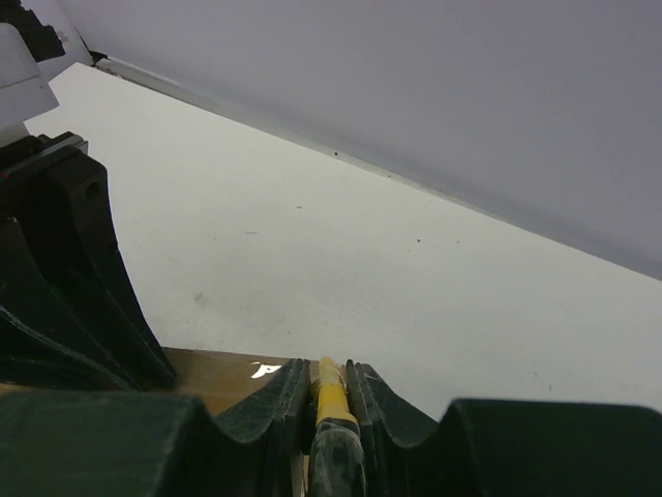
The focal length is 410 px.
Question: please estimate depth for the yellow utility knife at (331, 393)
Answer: From the viewpoint of this photo, the yellow utility knife at (331, 393) is 108 millimeters away.

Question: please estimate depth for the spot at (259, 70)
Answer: From the viewpoint of this photo, the spot at (259, 70) is 556 millimeters away.

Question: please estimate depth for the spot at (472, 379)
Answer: From the viewpoint of this photo, the spot at (472, 379) is 382 millimeters away.

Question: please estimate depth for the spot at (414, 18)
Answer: From the viewpoint of this photo, the spot at (414, 18) is 387 millimeters away.

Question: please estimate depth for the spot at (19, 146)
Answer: From the viewpoint of this photo, the spot at (19, 146) is 146 millimeters away.

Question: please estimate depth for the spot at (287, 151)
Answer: From the viewpoint of this photo, the spot at (287, 151) is 555 millimeters away.

